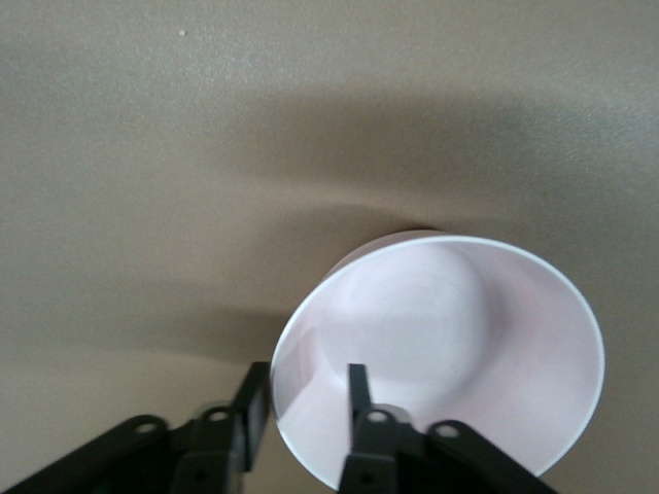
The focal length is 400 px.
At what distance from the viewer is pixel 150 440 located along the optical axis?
10.8cm

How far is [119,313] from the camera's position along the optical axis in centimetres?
18.4

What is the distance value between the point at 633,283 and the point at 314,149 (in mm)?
153

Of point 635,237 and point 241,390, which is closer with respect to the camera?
point 241,390

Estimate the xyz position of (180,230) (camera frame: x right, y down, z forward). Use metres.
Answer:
(-0.065, -0.009, 0.171)

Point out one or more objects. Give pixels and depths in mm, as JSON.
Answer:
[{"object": "pink bowl", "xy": [453, 341], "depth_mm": 178}]

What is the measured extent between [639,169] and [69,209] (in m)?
0.237

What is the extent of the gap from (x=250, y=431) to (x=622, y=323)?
0.171 m

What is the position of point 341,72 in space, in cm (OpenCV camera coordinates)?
(0.3, -6.8, 15.0)

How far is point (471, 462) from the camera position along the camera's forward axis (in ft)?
0.321

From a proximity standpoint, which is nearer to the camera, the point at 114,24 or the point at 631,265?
the point at 114,24

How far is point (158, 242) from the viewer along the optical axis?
173 millimetres

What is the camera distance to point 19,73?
0.152 metres

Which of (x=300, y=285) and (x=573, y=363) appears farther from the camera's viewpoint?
(x=300, y=285)

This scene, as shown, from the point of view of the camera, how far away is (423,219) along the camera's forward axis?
6.61 inches

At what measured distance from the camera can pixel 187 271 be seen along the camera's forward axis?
6.95 inches

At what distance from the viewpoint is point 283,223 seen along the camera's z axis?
0.555ft

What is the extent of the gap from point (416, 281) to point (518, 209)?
0.171 feet
